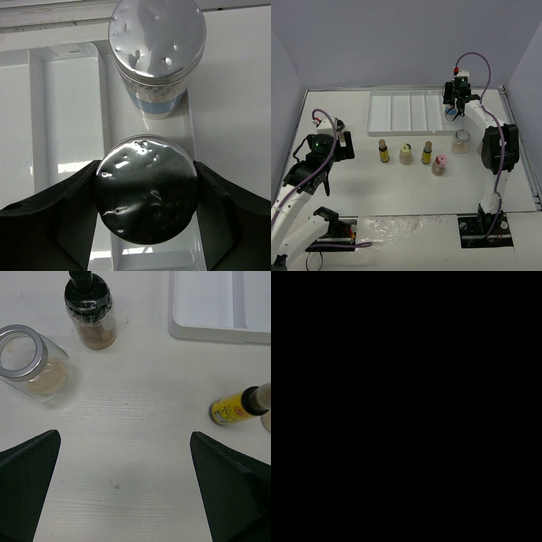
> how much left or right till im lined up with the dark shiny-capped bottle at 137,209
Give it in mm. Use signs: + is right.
-4
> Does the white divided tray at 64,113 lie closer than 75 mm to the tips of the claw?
No.
